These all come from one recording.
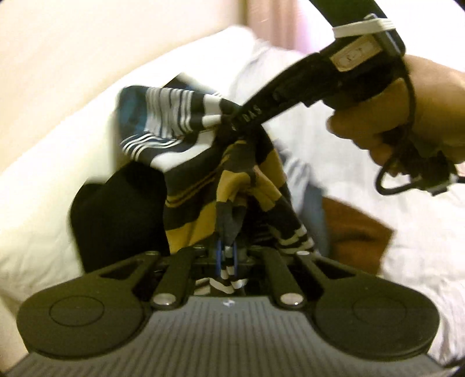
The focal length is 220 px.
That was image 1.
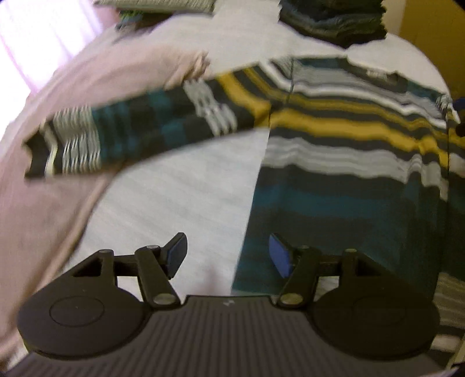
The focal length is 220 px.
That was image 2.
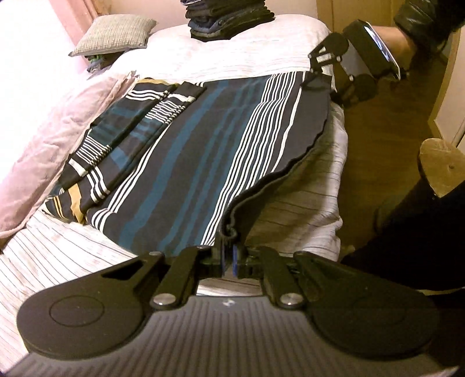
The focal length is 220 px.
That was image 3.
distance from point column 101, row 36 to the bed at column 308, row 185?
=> about 1160 mm
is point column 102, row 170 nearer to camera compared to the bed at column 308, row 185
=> nope
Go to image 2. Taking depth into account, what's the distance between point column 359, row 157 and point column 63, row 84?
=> about 632 mm
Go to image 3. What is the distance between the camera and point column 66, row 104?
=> about 554 mm
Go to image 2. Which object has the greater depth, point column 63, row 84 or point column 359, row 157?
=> point column 63, row 84
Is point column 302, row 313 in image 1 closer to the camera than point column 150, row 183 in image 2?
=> yep
